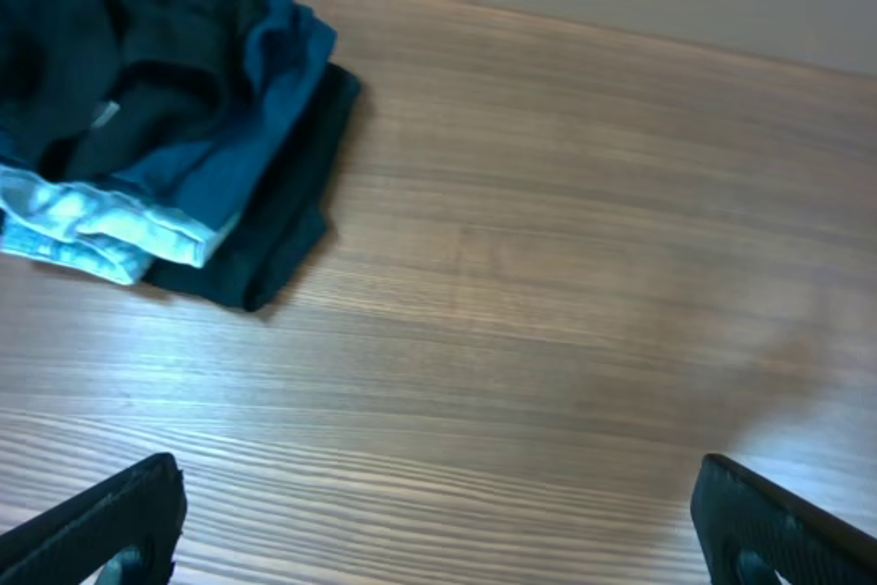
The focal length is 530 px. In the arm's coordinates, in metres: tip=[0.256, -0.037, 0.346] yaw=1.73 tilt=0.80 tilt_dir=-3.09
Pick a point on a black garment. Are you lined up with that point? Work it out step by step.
Black garment: at (255, 260)
Spot straight below the gripper: (393, 476)
Offset right in the picture ≈ -0.120 m
Offset up in the picture ≈ 0.167 m
Picture right, in the arm's axes = (cos(yaw), sin(yaw)) = (cos(1.73), sin(1.73)) = (-0.159, 0.987)
Picture up, in the arm's axes = (-sin(yaw), cos(yaw)) = (-0.987, -0.159)
Move = offset right × picture right + offset up × picture up = -0.120 × (-0.159, 0.987) + 0.167 × (-0.987, -0.159) = (-0.146, -0.145) m
Target = tip + move = (0.256, -0.037) + (-0.146, -0.145) = (0.110, -0.182) m
Distance to move = √((-0.146)² + (-0.145)²) = 0.206 m
Lined up (within 0.02 m)? 0.206 ≥ 0.02, so no
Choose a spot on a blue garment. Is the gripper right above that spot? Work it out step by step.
Blue garment: at (194, 177)
Spot straight below the gripper: (393, 476)
Offset right in the picture ≈ -0.159 m
Offset up in the picture ≈ 0.209 m
Picture right, in the arm's axes = (cos(yaw), sin(yaw)) = (cos(1.73), sin(1.73)) = (-0.159, 0.987)
Picture up, in the arm's axes = (-sin(yaw), cos(yaw)) = (-0.987, -0.159)
Move = offset right × picture right + offset up × picture up = -0.159 × (-0.159, 0.987) + 0.209 × (-0.987, -0.159) = (-0.181, -0.190) m
Target = tip + move = (0.256, -0.037) + (-0.181, -0.190) = (0.075, -0.227) m
Distance to move = √((-0.181)² + (-0.190)²) = 0.262 m
Lined up (within 0.02 m)? 0.262 ≥ 0.02, so no
